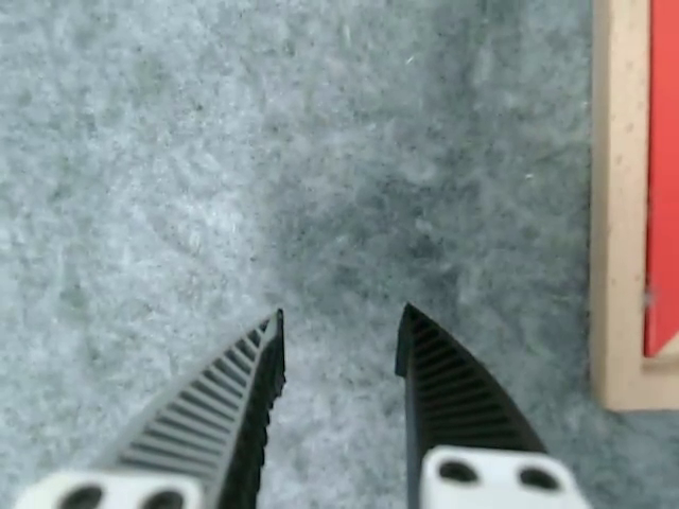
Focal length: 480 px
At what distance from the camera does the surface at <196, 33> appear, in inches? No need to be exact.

5in

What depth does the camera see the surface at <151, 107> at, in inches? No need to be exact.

5in

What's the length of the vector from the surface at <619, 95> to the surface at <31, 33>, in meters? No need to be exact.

0.16m

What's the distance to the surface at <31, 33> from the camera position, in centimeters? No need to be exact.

13cm

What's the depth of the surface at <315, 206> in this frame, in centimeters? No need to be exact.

13cm

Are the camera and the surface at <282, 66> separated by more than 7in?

no

